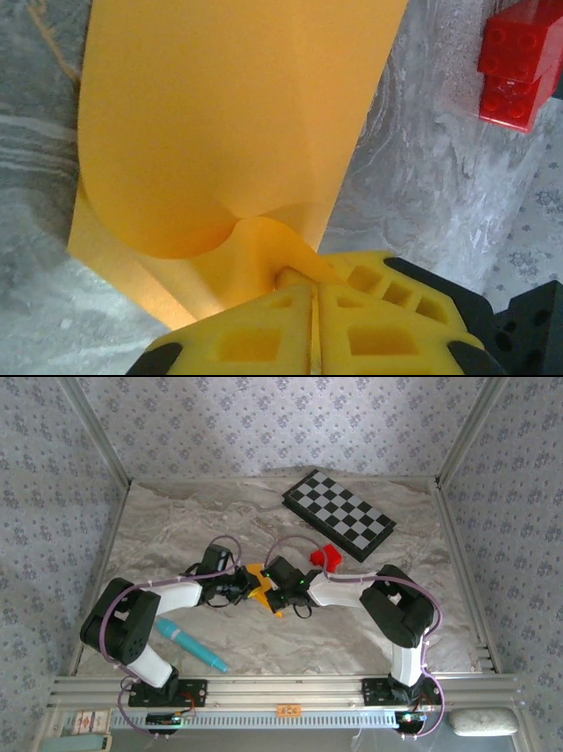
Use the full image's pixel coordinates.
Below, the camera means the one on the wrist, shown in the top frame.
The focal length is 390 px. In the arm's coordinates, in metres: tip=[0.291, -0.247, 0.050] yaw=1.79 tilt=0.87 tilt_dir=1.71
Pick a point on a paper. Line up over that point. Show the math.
Paper: pixel (234, 88)
Where the gripper would land: (220, 240)
Error right in the picture ≈ 0.012 m
Error up in the picture ≈ 0.043 m
Picture right, in the arm's axes = (cos(yaw), sin(yaw)) = (cos(1.79), sin(1.79)) = (-0.217, 0.976)
Picture up, in the arm's axes = (-sin(yaw), cos(yaw)) = (-0.976, -0.217)
Move = error right × picture right + error up × picture up = 0.012 × (-0.217, 0.976) + 0.043 × (-0.976, -0.217) = (-0.045, 0.002) m
Target = tip + move = (0.291, -0.247) + (-0.045, 0.002) = (0.246, -0.245) m
Length of the move = √((-0.045)² + 0.002²) = 0.045 m
Lined up to begin with (within 0.02 m)? 0.045 ≥ 0.02, so no
